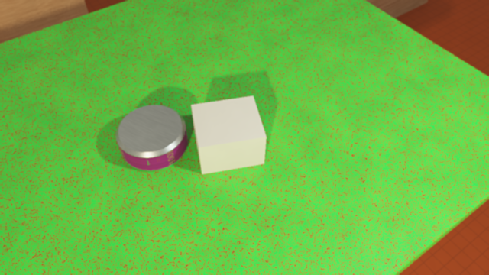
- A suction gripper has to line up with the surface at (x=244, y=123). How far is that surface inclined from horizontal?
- 0°
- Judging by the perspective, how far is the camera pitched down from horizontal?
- 50°
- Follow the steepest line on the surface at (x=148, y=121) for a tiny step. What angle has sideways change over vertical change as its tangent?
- 90°
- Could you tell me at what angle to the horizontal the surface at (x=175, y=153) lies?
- 90°
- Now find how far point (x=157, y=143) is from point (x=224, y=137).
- 81mm
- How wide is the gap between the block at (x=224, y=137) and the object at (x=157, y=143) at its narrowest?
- 10mm
